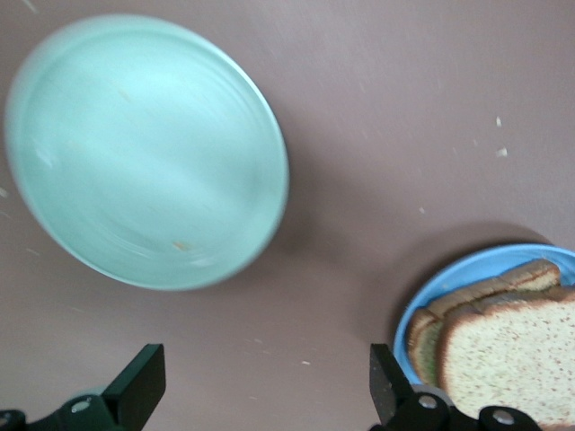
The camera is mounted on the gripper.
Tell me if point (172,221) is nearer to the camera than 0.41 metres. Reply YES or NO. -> YES
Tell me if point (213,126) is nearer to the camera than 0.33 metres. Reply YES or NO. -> YES
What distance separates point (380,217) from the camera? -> 0.294 metres
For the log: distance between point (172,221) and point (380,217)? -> 0.175 metres
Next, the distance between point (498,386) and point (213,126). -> 0.307 metres
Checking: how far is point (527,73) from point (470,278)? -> 0.168 metres
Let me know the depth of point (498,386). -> 0.281 metres
